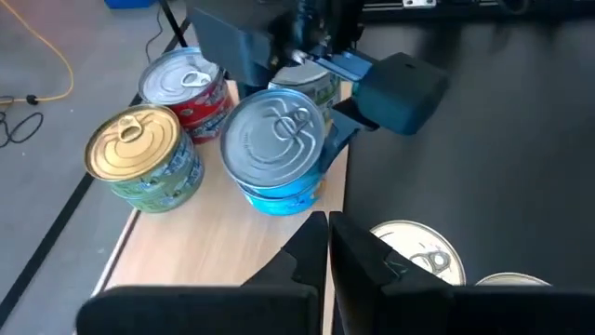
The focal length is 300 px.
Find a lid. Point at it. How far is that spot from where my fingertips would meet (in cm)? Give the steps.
Where the fingertips would meet: at (328, 223), depth ≈ 11.0 cm
Lid: at (273, 127), depth ≈ 24.3 cm
Ahead = object depth - fingertip depth = 24.3 - 11.0 = 13.3 cm
Right of the fingertips ≈ -3.1 cm
Down from the fingertips ≈ -5.4 cm
Total distance = √(ahead² + right² + down²) = √(13.3² + (-3.1)² + (-5.4)²) = 14.7 cm
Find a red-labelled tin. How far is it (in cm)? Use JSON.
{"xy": [182, 84], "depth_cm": 30.7}
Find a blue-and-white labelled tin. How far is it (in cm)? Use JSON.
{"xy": [273, 206], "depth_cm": 25.9}
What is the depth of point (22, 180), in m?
1.553
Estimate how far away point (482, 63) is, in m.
0.406
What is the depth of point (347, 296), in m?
0.079
